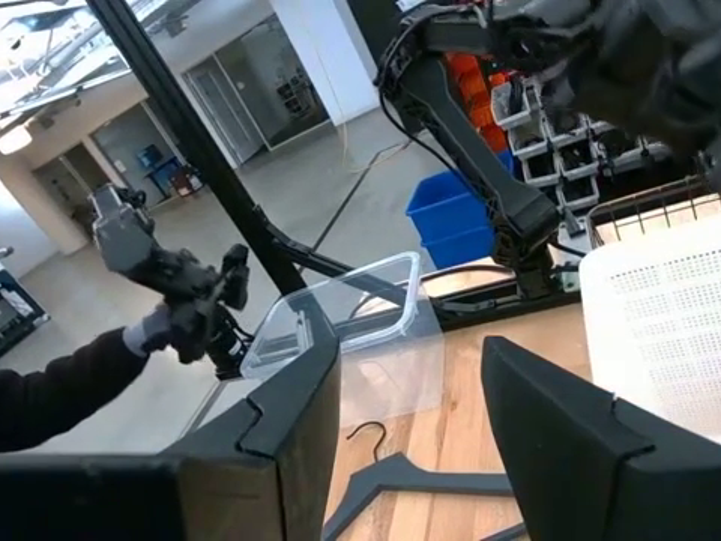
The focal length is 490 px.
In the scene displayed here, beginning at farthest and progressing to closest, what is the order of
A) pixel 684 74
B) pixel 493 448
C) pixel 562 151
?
pixel 562 151
pixel 493 448
pixel 684 74

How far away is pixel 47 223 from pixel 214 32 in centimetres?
270.2

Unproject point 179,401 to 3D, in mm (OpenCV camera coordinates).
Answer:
(-1101, 800, 2947)

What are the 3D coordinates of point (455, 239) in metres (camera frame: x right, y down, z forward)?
(0.461, -0.148, 2.359)

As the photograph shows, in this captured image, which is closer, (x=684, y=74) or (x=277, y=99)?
(x=684, y=74)

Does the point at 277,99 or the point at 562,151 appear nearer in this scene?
the point at 562,151

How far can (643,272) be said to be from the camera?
0.376 meters

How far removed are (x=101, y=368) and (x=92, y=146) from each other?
209.96 inches

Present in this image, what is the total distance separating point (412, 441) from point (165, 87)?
1.839ft

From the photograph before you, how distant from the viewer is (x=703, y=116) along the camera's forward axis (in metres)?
0.399

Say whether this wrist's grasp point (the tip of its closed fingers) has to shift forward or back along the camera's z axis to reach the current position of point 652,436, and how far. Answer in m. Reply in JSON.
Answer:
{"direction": "back", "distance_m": 0.047}

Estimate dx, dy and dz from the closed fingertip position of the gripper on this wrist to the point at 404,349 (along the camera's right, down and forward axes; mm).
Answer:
(43, 76, 477)

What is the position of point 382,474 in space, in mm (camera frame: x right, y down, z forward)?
(26, 244, 579)

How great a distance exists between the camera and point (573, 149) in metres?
2.160

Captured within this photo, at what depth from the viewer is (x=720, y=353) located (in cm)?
38.6

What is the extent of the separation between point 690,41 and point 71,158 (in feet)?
19.215

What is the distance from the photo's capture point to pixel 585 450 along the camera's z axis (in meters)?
0.065

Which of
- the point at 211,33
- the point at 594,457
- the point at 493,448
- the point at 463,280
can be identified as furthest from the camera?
the point at 211,33

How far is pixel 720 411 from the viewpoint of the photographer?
0.407 meters

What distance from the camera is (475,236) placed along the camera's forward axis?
7.655 ft

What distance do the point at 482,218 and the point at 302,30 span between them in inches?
154.17

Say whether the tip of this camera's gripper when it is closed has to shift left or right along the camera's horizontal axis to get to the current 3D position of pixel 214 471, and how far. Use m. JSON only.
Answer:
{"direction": "left", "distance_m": 0.023}

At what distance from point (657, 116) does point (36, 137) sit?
232.47 inches

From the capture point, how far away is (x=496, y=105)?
219.9cm

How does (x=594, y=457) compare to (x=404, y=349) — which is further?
(x=404, y=349)

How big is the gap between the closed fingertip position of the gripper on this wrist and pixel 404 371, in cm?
51.6

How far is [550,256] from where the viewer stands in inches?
27.40
